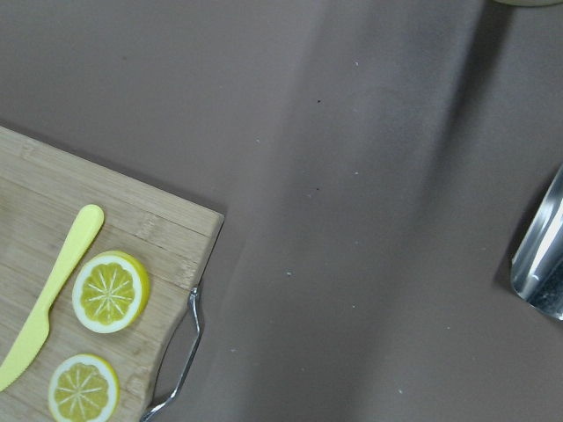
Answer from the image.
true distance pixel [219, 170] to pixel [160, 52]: 13 cm
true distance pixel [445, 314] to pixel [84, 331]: 28 cm
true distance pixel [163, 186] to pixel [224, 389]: 17 cm
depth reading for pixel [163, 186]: 35 cm
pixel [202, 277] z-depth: 33 cm
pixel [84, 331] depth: 33 cm
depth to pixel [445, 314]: 30 cm
